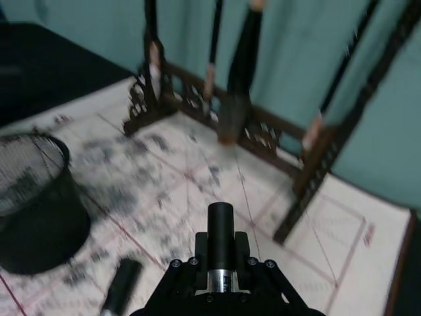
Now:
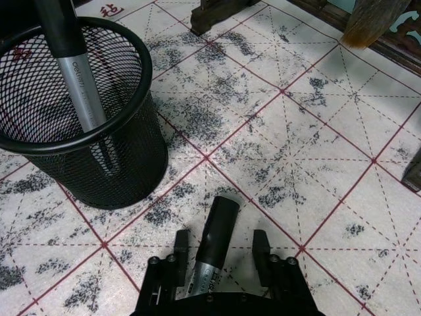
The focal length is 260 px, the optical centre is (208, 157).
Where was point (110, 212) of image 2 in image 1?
[31, 278]
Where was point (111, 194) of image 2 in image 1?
[33, 258]
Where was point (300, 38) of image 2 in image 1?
[204, 138]
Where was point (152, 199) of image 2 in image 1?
[71, 264]
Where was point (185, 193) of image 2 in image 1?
[101, 258]
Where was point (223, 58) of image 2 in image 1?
[146, 153]
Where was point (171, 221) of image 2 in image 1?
[85, 282]
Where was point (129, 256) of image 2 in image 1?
out of view
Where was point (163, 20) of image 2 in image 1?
[102, 126]
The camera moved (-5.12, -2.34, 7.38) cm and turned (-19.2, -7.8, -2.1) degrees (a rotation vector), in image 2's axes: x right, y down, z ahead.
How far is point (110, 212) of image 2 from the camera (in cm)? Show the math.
In image 1: (31, 278)
Lens distortion: small
With the camera's turn undone = (31, 278) rotated by (19.2, 7.8, 2.1) degrees = (88, 173)
Shift in y = 173 - 212 = -39 px
Pixels from centre = 173 - 157 = 16 px
Depth = (focal length × move down - pixels from centre × move ahead) / shift = (260 × (-2.34) - 16 × 7.38) / (-39) = (-608.4 - 118.08) / (-39) = -726.48 / (-39) = 18.6 cm
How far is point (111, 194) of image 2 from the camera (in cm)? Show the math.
In image 1: (33, 258)
Lens distortion: small
With the camera's turn undone = (33, 258) rotated by (19.2, 7.8, 2.1) degrees = (88, 157)
Shift in y = 157 - 194 = -37 px
Pixels from centre = 157 - 157 = 0 px
Depth = (focal length × move down - pixels from centre × move ahead) / shift = (260 × (-2.34) - 0 × 7.38) / (-37) = (-608.4 - 0) / (-37) = -608.4 / (-37) = 16.4 cm
